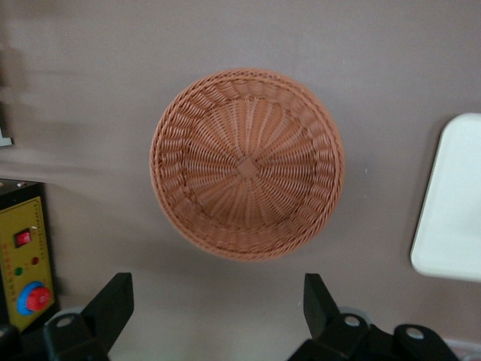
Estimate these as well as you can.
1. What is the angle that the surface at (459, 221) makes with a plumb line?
About 89°.
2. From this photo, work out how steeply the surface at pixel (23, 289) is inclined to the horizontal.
About 89°.
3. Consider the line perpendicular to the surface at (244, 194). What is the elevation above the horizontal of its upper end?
About 88°.
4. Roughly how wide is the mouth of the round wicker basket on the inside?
About 27.5 centimetres.
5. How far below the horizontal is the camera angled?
About 74°.
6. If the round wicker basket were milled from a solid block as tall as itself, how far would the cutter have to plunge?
About 4.2 centimetres.
